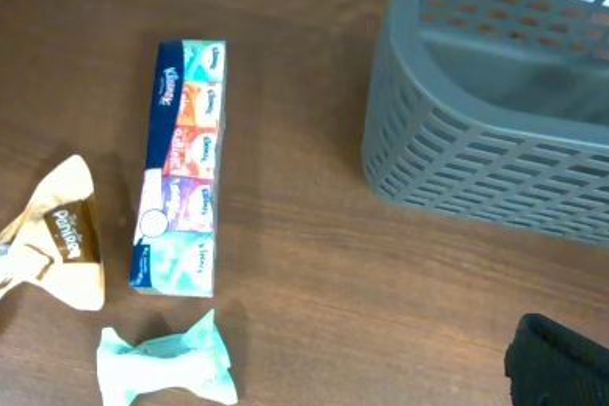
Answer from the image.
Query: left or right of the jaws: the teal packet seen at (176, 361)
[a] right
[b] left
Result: [b]
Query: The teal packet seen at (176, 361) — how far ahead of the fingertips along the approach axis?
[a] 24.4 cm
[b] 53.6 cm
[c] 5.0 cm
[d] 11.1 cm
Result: [a]
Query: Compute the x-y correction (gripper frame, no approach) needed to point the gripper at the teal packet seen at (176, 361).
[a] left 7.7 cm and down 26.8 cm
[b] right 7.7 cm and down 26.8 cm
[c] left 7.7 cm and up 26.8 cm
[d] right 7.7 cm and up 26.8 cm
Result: [a]
